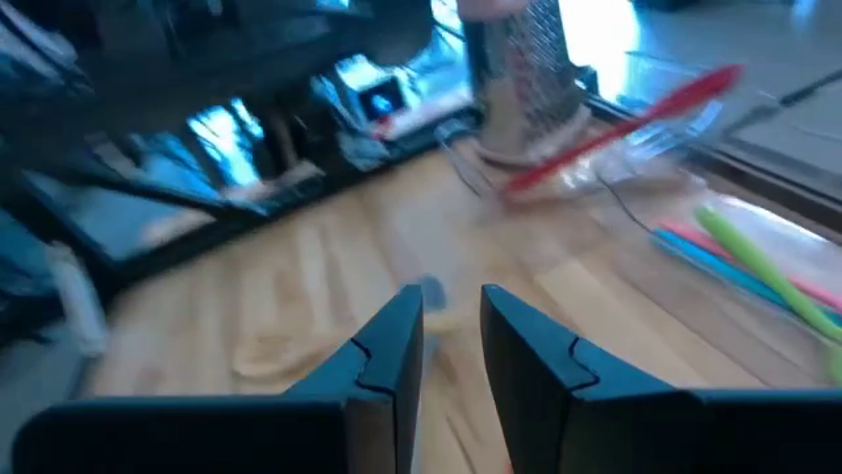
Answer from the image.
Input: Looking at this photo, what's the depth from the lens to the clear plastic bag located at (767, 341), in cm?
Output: 30.4 cm or so.
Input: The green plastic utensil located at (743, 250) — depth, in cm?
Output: It's 34.5 cm away.
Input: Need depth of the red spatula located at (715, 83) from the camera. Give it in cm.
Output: 37.4 cm.
